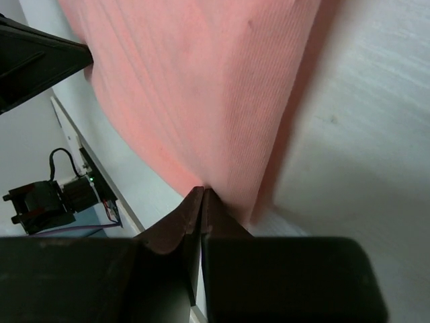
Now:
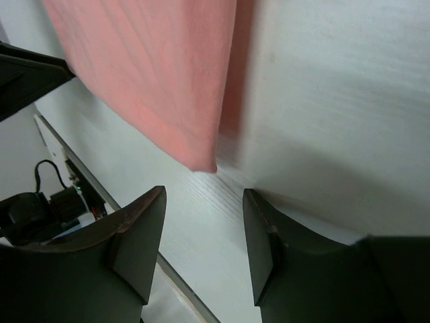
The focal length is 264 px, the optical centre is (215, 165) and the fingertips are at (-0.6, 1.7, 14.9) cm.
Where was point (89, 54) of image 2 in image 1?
[108, 87]
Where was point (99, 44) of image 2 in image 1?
[120, 83]
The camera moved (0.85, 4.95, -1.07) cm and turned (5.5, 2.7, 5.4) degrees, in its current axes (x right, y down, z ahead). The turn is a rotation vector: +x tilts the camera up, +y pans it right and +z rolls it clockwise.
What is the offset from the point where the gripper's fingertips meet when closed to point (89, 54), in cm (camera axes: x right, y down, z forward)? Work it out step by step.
Same point in image 1: (108, 87)
Lens distortion: small
With the camera's turn undone = (108, 87) rotated by (-5.5, -2.7, -5.4) degrees = (90, 123)
Parallax in y = 123 - 54 = 69 px
Pixels from centre = 123 - 165 = -42 px
Depth = (focal length × move down - pixels from centre × move ahead) / parallax = (264 × 4.95 - (-42) × (-1.07)) / 69 = (1306.8 - 44.94) / 69 = 1261.86 / 69 = 18.3 cm
Right of the camera = (x - centre x) × depth / focal length = (89 - 215) × 18.3 / 264 = -8.7 cm
Down from the camera = (y - centre y) × depth / focal length = (54 - 165) × 18.3 / 264 = -7.7 cm
From the fingertips = (right, down, depth) - fingertips = (-8.7, -7.7, 18.3) - (-0.6, 1.7, 14.9) = (-8.1, -9.4, 3.4) cm
Between the fingers? no
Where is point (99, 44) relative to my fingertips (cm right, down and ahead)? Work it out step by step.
Same point in image 1: (120, 83)
Lens distortion: small
With the camera's turn undone = (120, 83) rotated by (-5.5, -2.7, -5.4) degrees = (102, 119)
Parallax in y = 119 - 44 = 75 px
Pixels from centre = 119 - 165 = -46 px
Depth = (focal length × move down - pixels from centre × move ahead) / parallax = (264 × 4.95 - (-46) × (-1.07)) / 75 = (1306.8 - 49.22) / 75 = 1257.58 / 75 = 16.8 cm
Right of the camera = (x - centre x) × depth / focal length = (99 - 215) × 16.8 / 264 = -7.4 cm
Down from the camera = (y - centre y) × depth / focal length = (44 - 165) × 16.8 / 264 = -7.7 cm
From the fingertips = (right, down, depth) - fingertips = (-7.4, -7.7, 16.8) - (-0.6, 1.7, 14.9) = (-6.8, -9.4, 1.9) cm
Between the fingers? no
